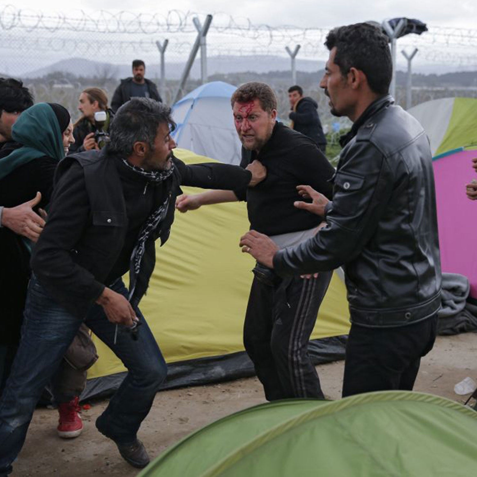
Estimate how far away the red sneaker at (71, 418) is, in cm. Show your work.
Edges: (69, 400), (69, 439)
Physical size across the view ≈ 19.4 cm
Apparent size = 439 − 400 = 39 px
Focal length ≈ 730 px
Depth = focal length × physical size / apparent size = 730 × 19.4 / 39 = 363.1 cm
